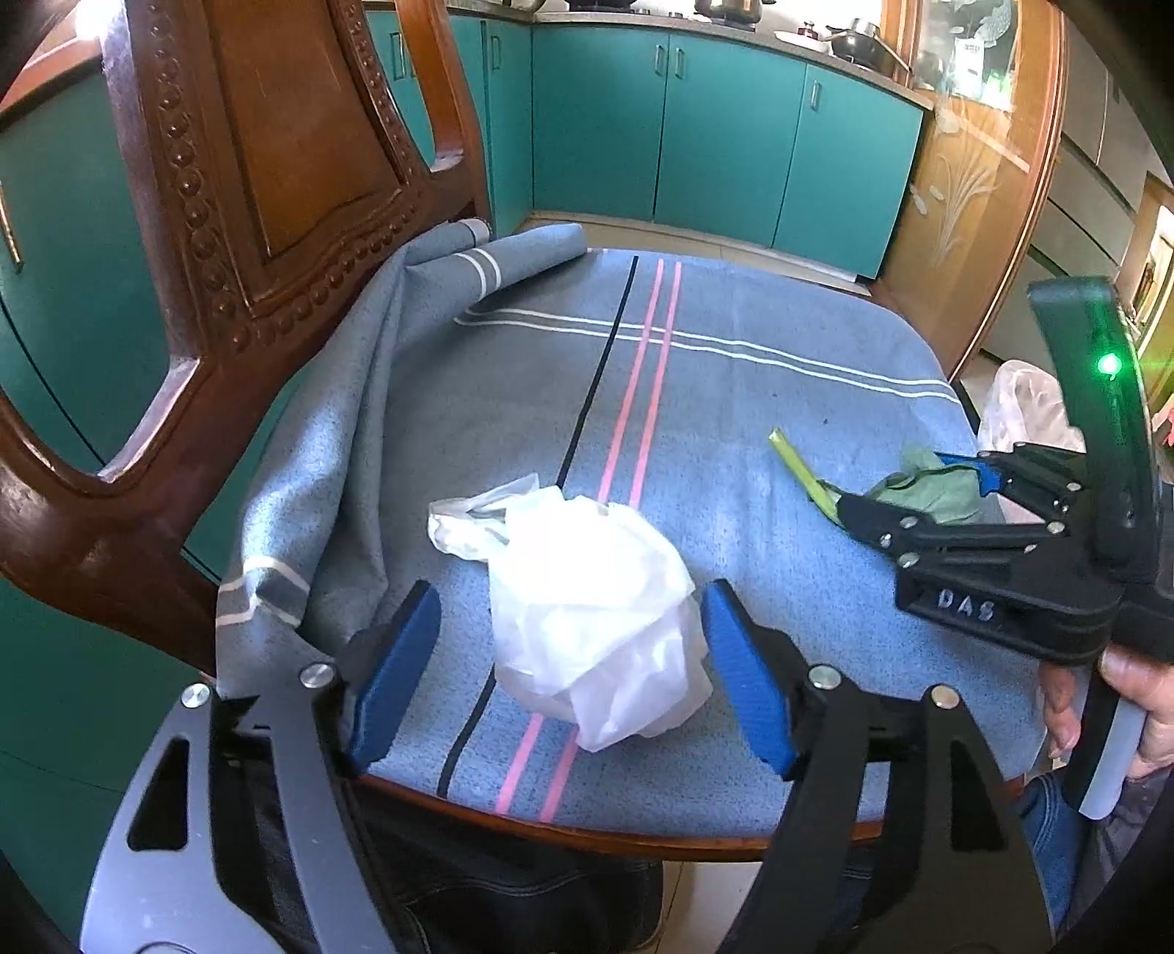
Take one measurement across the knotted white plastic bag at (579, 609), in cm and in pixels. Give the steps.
Physical span ≈ 5.4 cm
Edges: (494, 635), (690, 577)
Span in pixels = √((690 − 494)² + (635 − 577)²) = 204 px
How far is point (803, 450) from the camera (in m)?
0.218
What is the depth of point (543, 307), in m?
0.299
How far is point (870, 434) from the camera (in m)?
0.225
